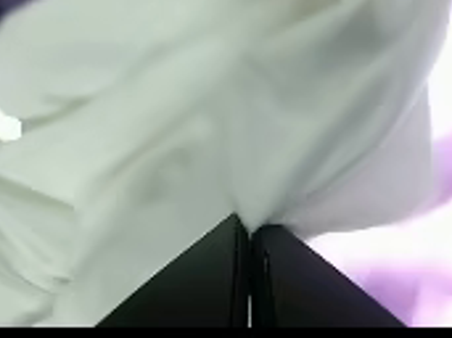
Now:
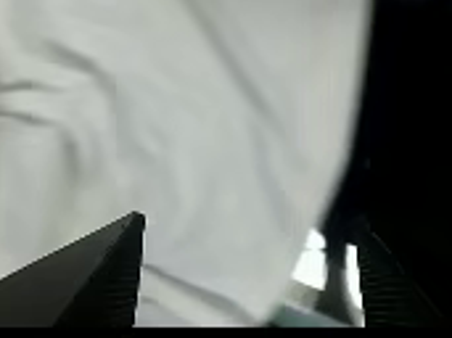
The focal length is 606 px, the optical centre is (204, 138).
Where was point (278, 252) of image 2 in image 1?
out of view
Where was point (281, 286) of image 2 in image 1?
out of view
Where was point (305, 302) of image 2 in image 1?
out of view
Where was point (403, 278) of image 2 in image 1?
on the gripper
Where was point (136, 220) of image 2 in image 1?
on the gripper
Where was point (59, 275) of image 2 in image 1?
on the gripper
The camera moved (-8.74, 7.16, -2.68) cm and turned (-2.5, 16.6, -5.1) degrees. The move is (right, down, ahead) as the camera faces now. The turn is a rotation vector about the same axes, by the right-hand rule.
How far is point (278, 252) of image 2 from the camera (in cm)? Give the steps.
Match in image 1: out of view, so can't triangulate
Depth ~ 36.7 cm
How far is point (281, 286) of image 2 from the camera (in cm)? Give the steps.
Match in image 1: out of view, so can't triangulate
Depth ~ 37.0 cm
